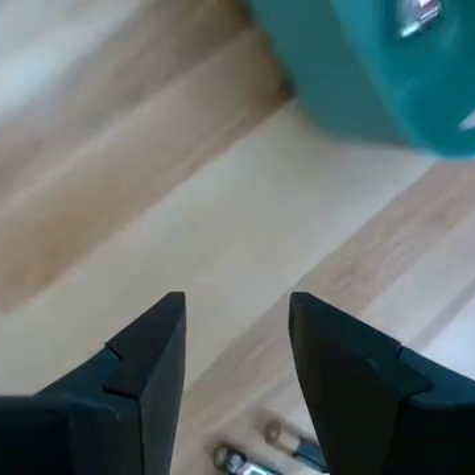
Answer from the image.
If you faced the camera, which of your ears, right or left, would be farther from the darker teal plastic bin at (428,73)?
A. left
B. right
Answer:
B
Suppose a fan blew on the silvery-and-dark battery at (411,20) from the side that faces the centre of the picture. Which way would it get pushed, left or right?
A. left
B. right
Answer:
B
